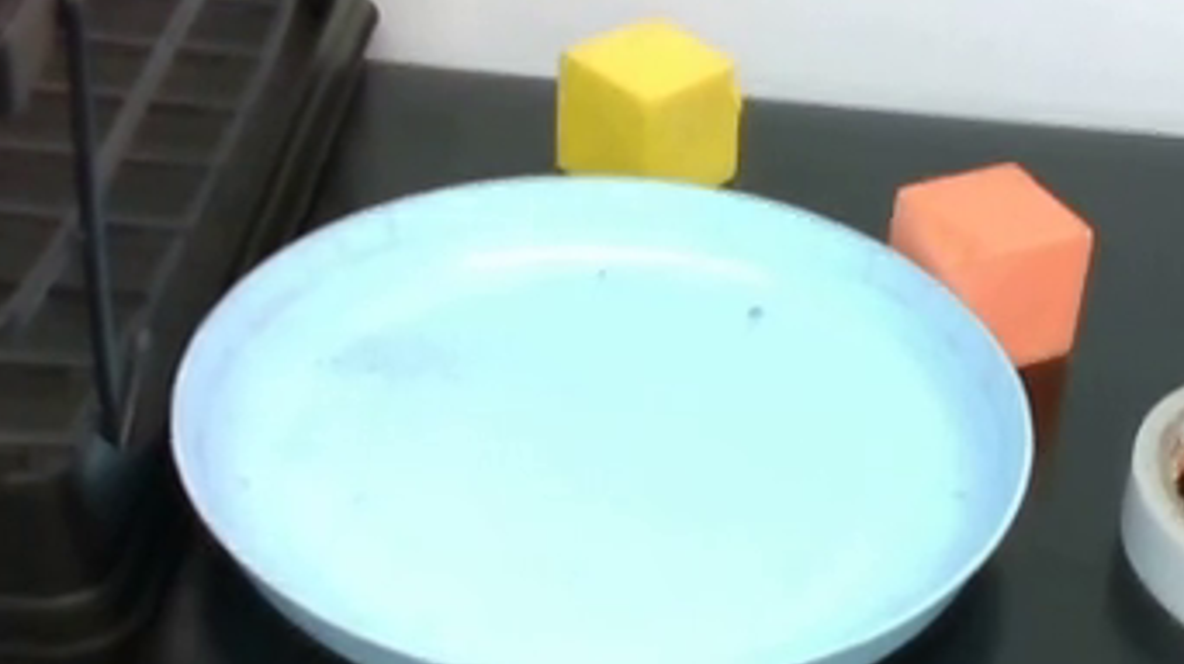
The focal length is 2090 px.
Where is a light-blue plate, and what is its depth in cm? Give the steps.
Pixel: (569, 447)
Edges: (178, 451), (1029, 451)
Apparent span = 1029 - 178 = 851 px
Actual span ~ 19.0 cm
Distance = focal length * actual span / apparent span = 2090 * 19.0 / 851 = 46.7 cm
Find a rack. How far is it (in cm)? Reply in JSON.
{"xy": [1, 153], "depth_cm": 55.6}
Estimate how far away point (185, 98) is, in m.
0.584
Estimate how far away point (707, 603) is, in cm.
46.5
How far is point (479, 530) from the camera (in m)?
0.474
